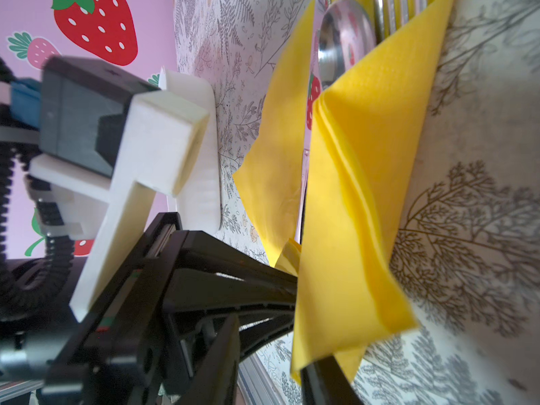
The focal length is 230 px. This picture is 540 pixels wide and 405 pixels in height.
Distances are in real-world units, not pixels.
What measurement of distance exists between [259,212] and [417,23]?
0.17 meters

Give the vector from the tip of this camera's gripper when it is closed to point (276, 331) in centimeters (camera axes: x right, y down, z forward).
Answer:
(0.5, 1.9, 3.2)

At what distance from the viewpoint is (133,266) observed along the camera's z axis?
113 mm

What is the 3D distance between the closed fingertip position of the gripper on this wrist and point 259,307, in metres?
0.02

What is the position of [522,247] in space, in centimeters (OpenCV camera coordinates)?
(7.5, 1.3, 6.8)

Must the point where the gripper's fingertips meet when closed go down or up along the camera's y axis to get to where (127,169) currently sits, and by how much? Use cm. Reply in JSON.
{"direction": "up", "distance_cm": 5.9}

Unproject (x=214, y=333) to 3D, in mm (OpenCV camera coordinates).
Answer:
(-30, 65, 121)

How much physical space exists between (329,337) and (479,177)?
7.0 cm

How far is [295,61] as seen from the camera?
14.5cm

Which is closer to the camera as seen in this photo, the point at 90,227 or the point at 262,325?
the point at 90,227

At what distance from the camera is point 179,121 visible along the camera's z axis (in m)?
0.07

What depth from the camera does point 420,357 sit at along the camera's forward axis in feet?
0.33

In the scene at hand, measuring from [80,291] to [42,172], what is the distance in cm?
4.4

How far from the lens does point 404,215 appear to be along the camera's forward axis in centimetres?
9.8

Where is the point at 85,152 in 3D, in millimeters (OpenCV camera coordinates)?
(-61, -16, 74)

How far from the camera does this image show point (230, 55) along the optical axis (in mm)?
256

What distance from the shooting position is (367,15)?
91mm

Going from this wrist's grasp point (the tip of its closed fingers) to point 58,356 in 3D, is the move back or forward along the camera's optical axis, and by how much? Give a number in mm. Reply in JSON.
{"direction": "back", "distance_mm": 18}

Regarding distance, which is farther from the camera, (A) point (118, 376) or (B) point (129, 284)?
(B) point (129, 284)

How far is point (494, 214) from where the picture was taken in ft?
0.24

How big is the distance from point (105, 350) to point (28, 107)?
3.22 inches

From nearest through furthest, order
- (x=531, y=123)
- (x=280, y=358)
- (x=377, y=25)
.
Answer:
1. (x=531, y=123)
2. (x=377, y=25)
3. (x=280, y=358)

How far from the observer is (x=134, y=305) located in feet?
0.31

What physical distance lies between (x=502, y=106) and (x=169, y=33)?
2.556 feet

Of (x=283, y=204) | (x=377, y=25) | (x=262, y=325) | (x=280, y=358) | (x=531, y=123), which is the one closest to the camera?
(x=531, y=123)

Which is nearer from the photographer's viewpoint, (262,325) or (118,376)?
(118,376)

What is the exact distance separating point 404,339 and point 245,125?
207 millimetres
